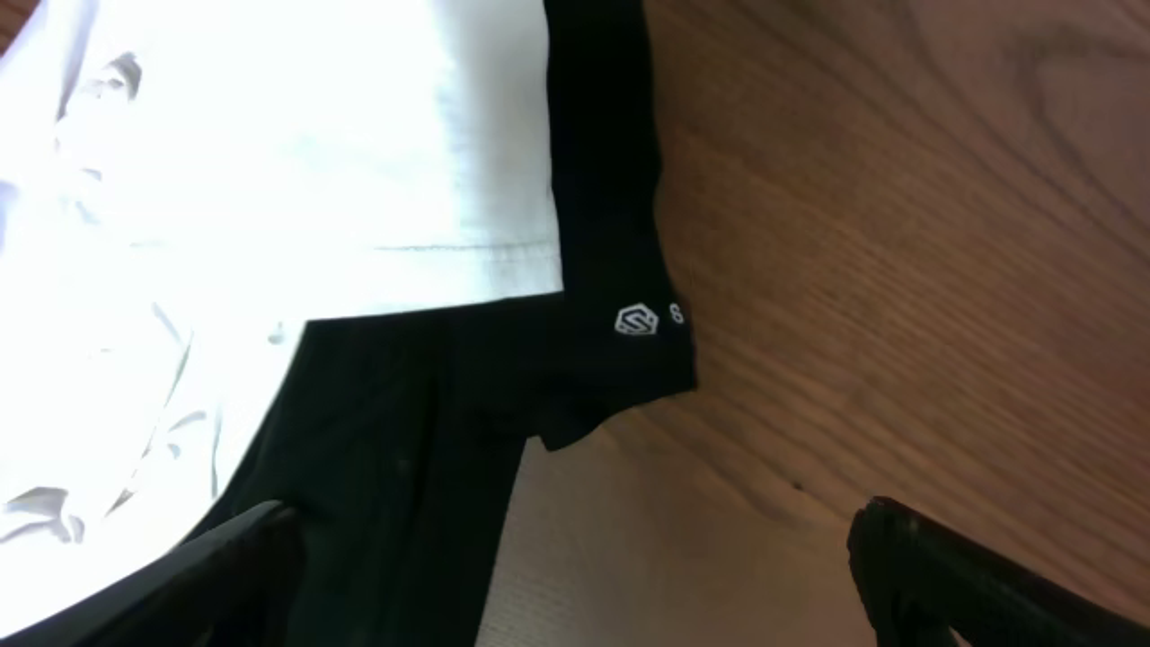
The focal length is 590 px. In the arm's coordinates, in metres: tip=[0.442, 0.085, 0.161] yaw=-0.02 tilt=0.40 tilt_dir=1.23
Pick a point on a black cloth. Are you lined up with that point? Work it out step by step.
Black cloth: at (421, 392)
Spot straight below the gripper: (531, 381)
Error right in the picture ≈ -0.044 m
Error up in the picture ≈ -0.006 m
Picture right, in the arm's axes = (cos(yaw), sin(yaw)) = (cos(-0.02), sin(-0.02)) = (1.000, -0.020)
Picture up, in the arm's axes = (-sin(yaw), cos(yaw)) = (0.020, 1.000)
Move = error right · picture right + error up · picture up = -0.044 · (1.000, -0.020) + (-0.006) · (0.020, 1.000) = (-0.044, -0.005) m
New position = tip + move = (0.442, 0.085) + (-0.044, -0.005) = (0.398, 0.080) m
Distance to move = √((-0.044)² + (-0.005)²) = 0.044 m
Lined up (within 0.02 m)? 0.044 ≥ 0.02, so no
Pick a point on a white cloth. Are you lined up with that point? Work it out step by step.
White cloth: at (277, 153)
Spot straight below the gripper: (531, 381)
Error right in the picture ≈ -0.095 m
Error up in the picture ≈ 0.086 m
Picture right, in the arm's axes = (cos(yaw), sin(yaw)) = (cos(-0.02), sin(-0.02)) = (1.000, -0.020)
Picture up, in the arm's axes = (-sin(yaw), cos(yaw)) = (0.020, 1.000)
Move = error right · picture right + error up · picture up = -0.095 · (1.000, -0.020) + 0.086 · (0.020, 1.000) = (-0.093, 0.088) m
New position = tip + move = (0.442, 0.085) + (-0.093, 0.088) = (0.349, 0.173) m
Distance to move = √((-0.093)² + 0.088²) = 0.128 m
Lined up (within 0.02 m)? 0.128 ≥ 0.02, so no
